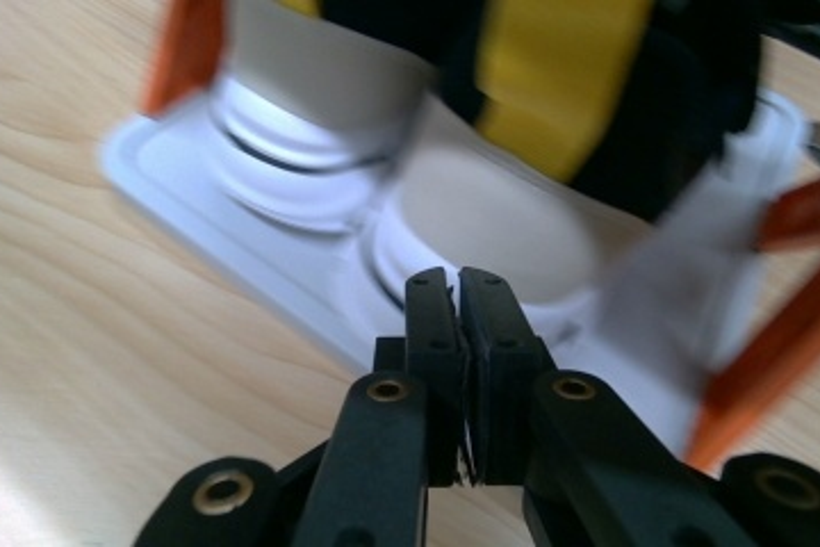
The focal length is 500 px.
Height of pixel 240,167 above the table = 3.2 centimeters
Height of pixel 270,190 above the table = 2.9 centimeters
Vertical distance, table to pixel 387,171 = 3.5 centimeters
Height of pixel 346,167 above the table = 4.0 centimeters
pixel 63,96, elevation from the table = 0.0 centimeters
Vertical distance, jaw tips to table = 6.6 centimeters
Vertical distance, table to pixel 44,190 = 0.0 centimeters
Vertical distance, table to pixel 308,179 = 3.6 centimeters
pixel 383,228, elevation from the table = 2.8 centimeters
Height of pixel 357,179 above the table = 3.6 centimeters
